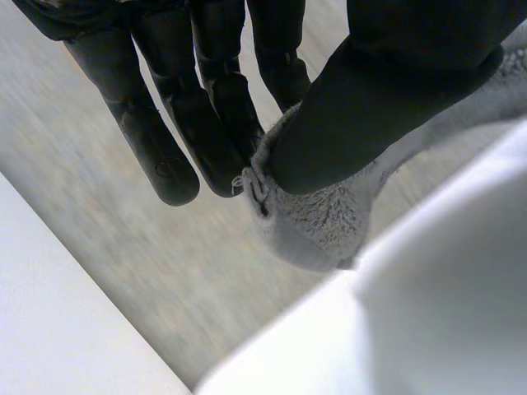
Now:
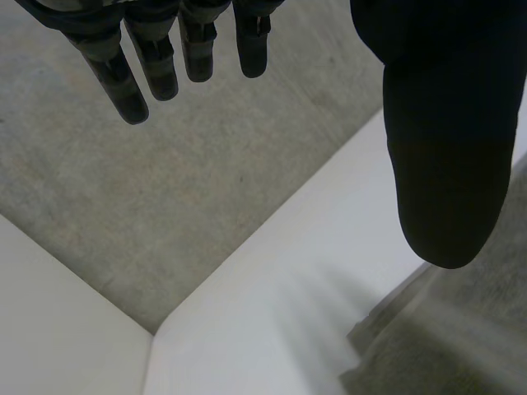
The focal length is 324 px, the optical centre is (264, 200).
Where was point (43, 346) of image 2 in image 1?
out of view
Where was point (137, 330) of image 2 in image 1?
out of view
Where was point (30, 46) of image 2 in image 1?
[134, 155]
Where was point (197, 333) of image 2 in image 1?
out of view
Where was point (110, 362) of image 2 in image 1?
out of view
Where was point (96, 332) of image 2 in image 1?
out of view
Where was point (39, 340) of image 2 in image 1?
out of view
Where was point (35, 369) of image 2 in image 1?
out of view
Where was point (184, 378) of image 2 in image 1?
out of view
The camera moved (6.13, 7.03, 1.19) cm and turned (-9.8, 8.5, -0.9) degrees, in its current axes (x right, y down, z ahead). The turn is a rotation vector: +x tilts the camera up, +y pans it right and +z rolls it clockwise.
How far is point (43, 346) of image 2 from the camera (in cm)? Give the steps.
Same point in image 1: out of view, so can't triangulate
Estimated depth ≈ 42.2 cm
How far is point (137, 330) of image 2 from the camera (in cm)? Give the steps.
Same point in image 1: out of view, so can't triangulate
Estimated depth ≈ 63.5 cm
